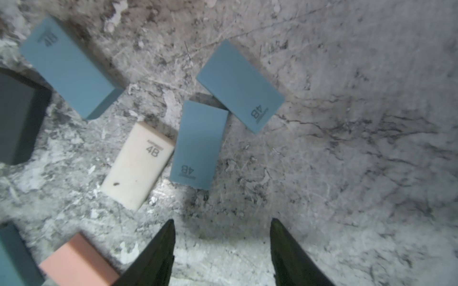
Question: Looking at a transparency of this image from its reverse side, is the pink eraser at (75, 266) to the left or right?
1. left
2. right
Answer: 2

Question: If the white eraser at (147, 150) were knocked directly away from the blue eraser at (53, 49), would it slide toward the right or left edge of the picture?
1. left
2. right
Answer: 2

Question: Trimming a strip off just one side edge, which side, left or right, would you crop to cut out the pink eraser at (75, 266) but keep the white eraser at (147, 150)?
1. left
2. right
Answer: 1

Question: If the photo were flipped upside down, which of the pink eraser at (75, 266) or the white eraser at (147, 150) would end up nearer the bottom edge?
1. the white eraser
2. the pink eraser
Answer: 1

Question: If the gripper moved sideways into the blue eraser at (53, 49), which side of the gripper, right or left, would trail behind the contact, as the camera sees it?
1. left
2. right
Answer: 2

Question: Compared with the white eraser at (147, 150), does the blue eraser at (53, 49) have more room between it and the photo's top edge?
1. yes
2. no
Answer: 2

